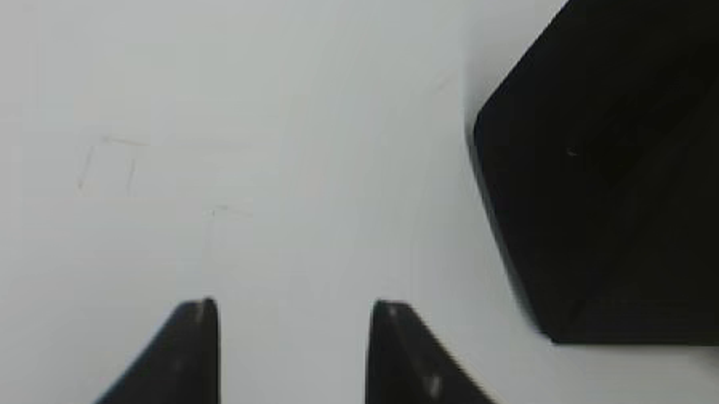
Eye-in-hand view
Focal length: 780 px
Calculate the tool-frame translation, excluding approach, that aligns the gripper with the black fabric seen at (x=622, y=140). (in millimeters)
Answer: 160 millimeters to the right, 57 millimeters down.
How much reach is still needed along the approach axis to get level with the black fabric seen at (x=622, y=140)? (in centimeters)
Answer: 25.9 centimeters.
